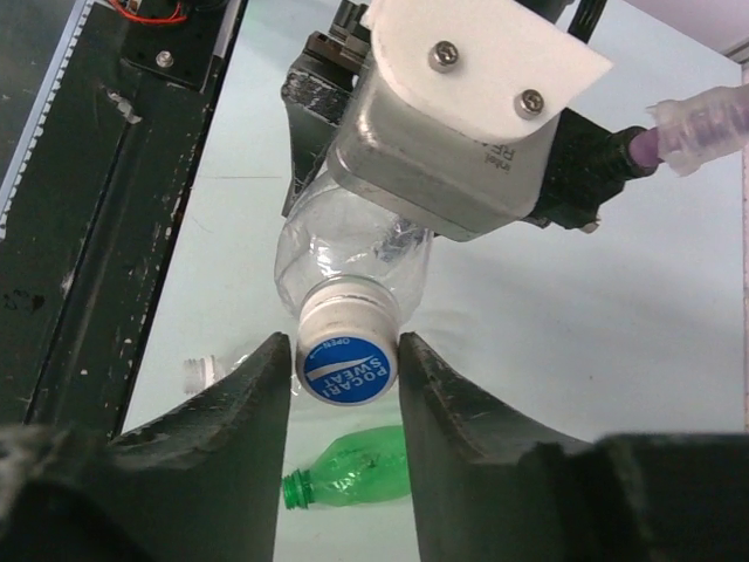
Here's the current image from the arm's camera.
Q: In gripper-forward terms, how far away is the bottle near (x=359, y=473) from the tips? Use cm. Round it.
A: 6cm
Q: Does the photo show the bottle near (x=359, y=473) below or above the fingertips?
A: below
